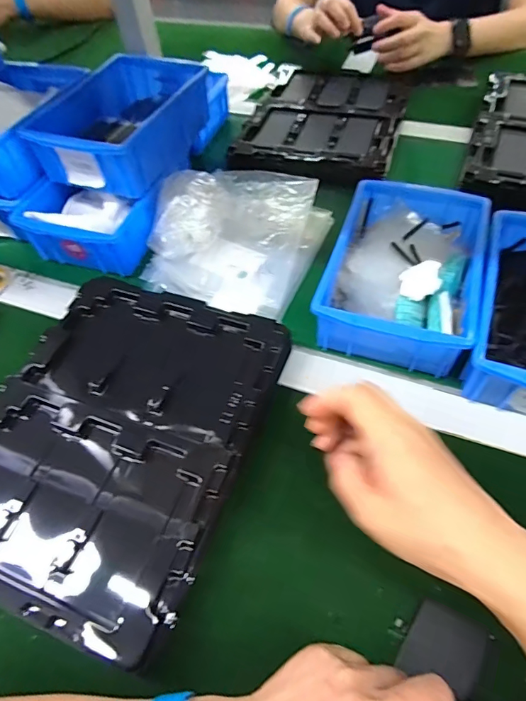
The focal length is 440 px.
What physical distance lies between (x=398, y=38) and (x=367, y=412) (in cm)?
63.9

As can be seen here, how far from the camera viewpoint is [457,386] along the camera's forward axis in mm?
389

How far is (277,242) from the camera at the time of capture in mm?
498

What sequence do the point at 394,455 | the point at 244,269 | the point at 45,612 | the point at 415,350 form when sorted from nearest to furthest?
the point at 394,455, the point at 45,612, the point at 415,350, the point at 244,269

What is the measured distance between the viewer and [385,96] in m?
0.659

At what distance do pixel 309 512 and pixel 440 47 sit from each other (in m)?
0.732

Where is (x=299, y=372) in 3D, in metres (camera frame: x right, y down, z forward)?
(0.035, 0.021, 0.421)

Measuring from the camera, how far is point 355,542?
309 millimetres

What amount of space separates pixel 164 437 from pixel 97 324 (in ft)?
0.490

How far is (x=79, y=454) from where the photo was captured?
0.350 metres

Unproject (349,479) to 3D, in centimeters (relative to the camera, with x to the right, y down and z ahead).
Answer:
(5.1, 7.5, 25.4)

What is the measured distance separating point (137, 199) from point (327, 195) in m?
0.224

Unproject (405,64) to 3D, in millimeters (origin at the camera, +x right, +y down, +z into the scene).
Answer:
(219, -439, 668)

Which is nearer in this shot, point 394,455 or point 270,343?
point 394,455

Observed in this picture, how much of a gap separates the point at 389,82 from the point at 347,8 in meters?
0.120

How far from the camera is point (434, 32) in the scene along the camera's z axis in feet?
2.130

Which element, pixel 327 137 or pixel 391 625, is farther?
pixel 327 137

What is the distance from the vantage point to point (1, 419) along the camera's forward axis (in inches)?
14.36

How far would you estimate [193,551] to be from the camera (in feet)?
0.978

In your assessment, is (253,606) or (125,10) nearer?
(253,606)

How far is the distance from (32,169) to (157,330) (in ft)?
0.809

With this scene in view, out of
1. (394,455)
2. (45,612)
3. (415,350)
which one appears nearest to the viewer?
(394,455)

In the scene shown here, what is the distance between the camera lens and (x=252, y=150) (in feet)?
1.941
